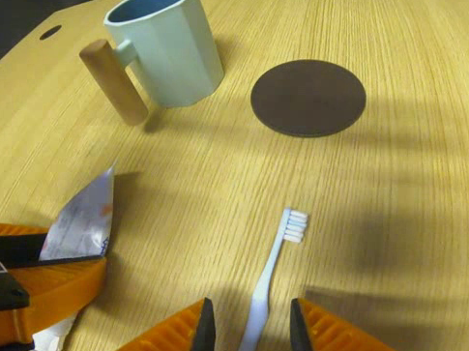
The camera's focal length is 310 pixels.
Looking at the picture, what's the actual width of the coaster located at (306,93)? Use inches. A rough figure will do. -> 4 inches
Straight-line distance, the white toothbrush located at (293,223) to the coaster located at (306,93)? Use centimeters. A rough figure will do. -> 12 centimeters
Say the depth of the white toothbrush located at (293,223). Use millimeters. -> 176 millimeters
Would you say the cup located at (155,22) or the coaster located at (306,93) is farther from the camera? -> the coaster
